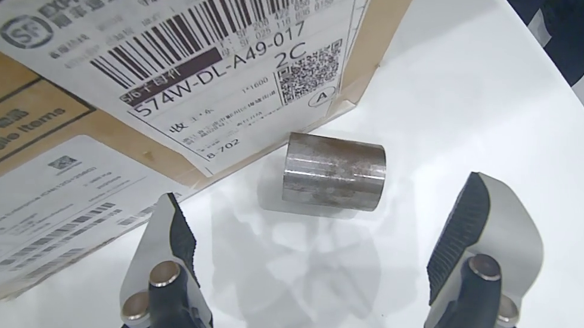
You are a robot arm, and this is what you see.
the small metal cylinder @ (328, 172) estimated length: 1.9 inches
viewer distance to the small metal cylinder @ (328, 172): 5.4 inches
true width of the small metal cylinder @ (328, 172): 1.4 inches
